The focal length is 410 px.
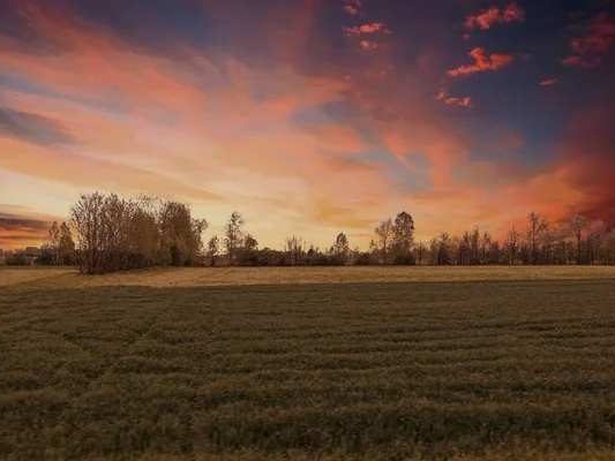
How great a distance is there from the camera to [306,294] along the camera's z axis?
106 ft

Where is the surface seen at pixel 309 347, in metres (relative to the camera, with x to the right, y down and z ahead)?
(0.08, 4.30, 15.05)

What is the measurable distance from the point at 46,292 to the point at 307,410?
1202 inches

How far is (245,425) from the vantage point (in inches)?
342

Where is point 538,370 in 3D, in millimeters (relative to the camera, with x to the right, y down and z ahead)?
(6976, 4254, 12574)

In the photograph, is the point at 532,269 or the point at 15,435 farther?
the point at 532,269

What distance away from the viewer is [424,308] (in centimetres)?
2488

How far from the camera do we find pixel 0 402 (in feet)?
31.4

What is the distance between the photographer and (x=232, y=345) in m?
15.4

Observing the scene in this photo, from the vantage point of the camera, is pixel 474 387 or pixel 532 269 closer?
pixel 474 387

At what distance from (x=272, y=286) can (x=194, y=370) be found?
27.2 meters

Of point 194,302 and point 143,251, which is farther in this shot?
point 143,251

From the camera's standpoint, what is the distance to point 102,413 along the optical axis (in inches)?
366

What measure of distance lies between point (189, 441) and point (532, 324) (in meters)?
18.1

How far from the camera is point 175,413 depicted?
366 inches

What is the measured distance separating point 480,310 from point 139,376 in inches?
769

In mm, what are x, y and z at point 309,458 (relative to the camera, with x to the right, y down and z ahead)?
(39, 4247, 7650)

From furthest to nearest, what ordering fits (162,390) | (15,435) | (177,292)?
(177,292)
(162,390)
(15,435)

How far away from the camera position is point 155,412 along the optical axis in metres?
9.26

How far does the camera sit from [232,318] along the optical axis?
69.2 feet

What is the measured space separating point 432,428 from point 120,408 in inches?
277

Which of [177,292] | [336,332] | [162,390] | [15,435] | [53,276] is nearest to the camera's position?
[15,435]

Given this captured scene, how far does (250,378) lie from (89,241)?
2200 inches
